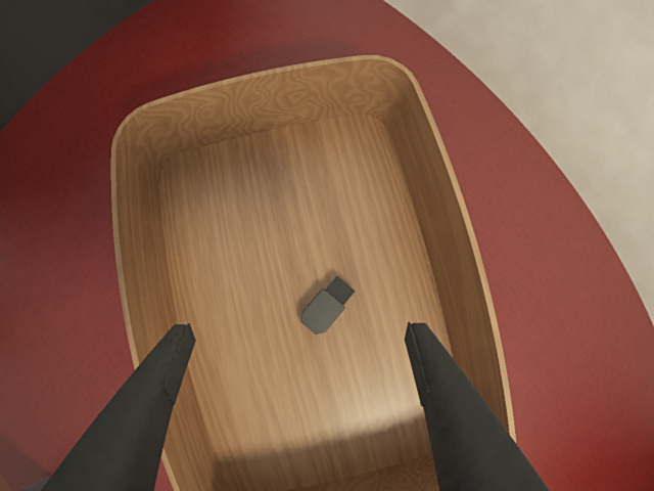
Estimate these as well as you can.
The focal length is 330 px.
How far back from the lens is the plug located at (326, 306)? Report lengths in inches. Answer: 9.7 inches
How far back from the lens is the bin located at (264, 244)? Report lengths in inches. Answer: 10.4 inches
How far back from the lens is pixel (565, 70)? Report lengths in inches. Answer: 14.8 inches
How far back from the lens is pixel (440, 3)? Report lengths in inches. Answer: 18.7 inches
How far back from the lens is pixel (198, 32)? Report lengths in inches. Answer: 12.0 inches
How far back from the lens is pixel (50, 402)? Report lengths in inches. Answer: 8.9 inches
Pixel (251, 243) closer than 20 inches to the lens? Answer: yes
